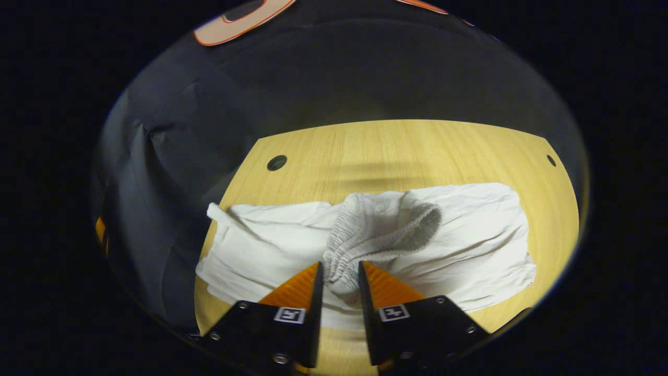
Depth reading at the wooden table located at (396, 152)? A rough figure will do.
Its depth is about 12 in.
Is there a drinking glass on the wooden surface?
No, there is no drinking glass on the wooden surface.
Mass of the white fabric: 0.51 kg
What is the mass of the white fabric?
The white fabric has a mass of 0.51 kg.
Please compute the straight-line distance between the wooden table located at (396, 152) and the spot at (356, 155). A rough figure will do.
My estimate is 3 in.
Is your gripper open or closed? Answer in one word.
Open
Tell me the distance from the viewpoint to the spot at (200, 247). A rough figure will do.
16 in, roughly.
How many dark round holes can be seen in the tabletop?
Two dark round holes can be seen in the tabletop.
